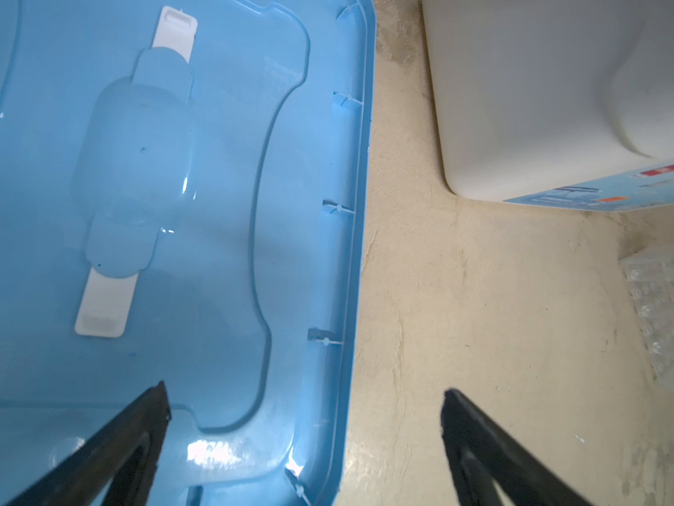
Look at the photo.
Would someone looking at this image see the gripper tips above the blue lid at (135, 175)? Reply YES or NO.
NO

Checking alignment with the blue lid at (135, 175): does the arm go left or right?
left

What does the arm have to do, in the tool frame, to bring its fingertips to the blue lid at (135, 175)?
3.2 in left / 2.1 in up / 3.1 in forward

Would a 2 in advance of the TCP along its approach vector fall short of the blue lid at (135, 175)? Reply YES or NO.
YES

